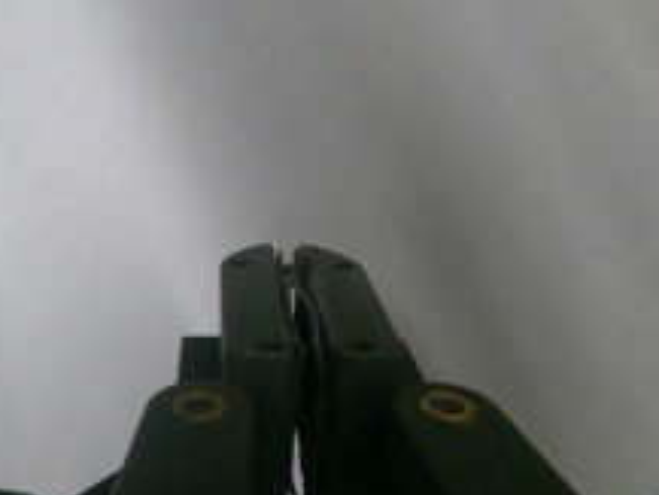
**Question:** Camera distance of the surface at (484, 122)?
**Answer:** 165mm

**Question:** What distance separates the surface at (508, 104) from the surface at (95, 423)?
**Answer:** 121mm

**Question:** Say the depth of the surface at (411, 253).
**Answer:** 156mm

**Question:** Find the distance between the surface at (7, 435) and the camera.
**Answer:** 131mm

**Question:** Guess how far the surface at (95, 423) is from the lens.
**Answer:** 136mm

